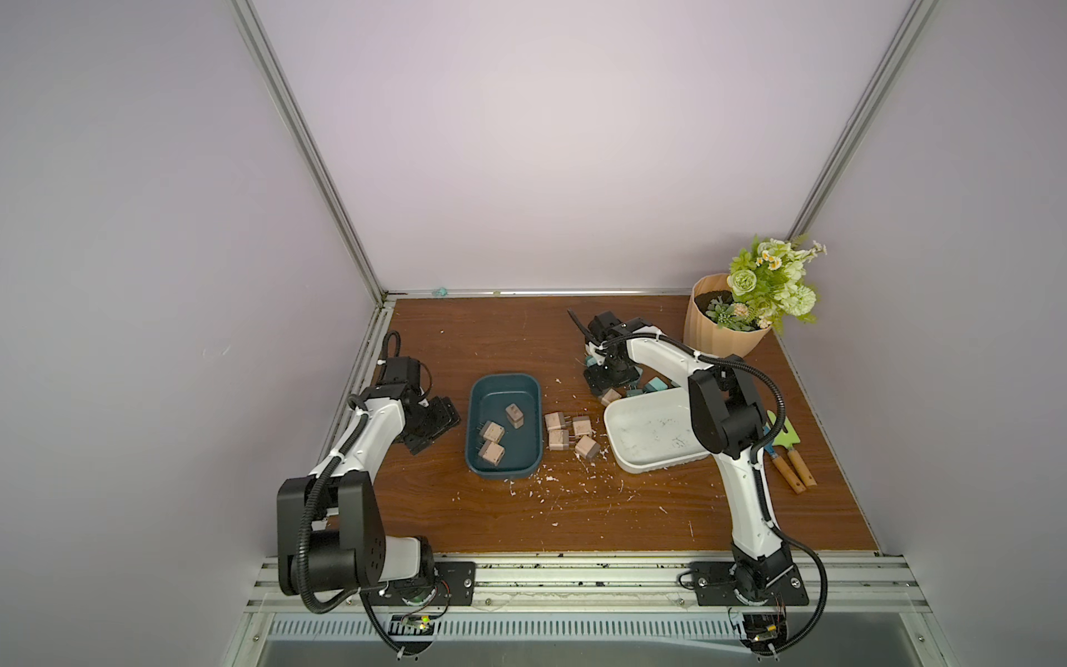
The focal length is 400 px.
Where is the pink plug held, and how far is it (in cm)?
(492, 430), 91.6 cm
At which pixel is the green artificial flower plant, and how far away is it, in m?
(765, 282), 0.871 m
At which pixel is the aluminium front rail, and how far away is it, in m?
(859, 585), 0.757 m
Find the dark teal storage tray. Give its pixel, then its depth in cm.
(490, 395), 99.5 cm
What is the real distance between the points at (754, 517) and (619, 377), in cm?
36.8
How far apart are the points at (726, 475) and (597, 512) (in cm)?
30.8
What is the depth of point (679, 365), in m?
0.64
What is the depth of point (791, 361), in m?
1.13
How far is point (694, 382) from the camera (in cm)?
58.6
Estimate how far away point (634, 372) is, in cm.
94.1
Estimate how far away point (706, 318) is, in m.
0.93
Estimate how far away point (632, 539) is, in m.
0.80
